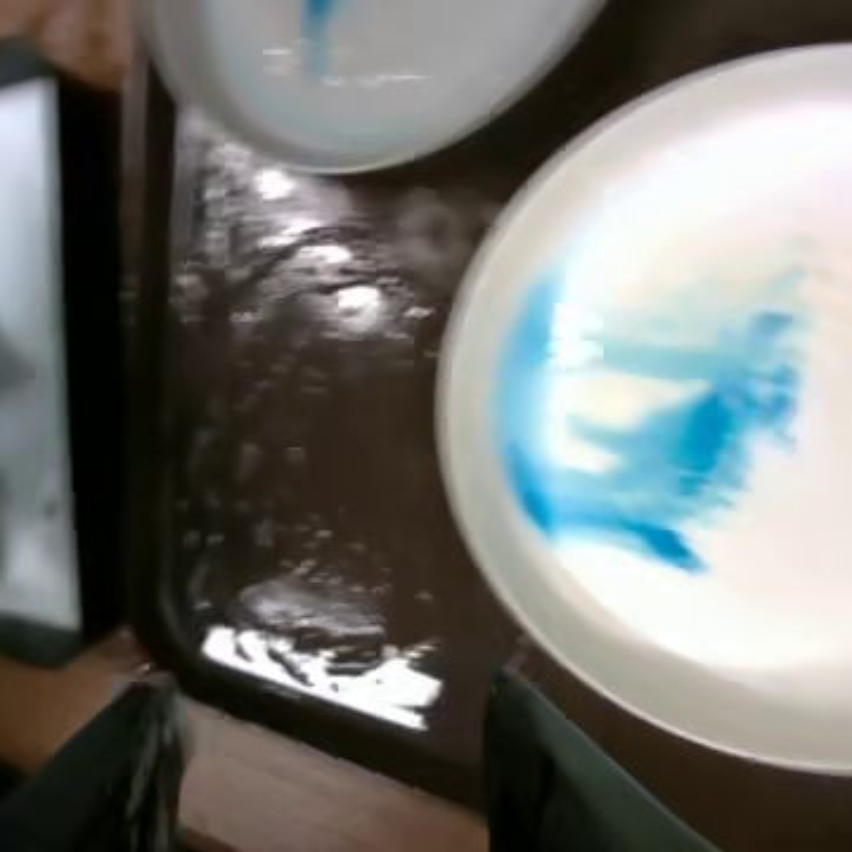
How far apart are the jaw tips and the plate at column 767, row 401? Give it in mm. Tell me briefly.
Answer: About 184 millimeters straight-line.
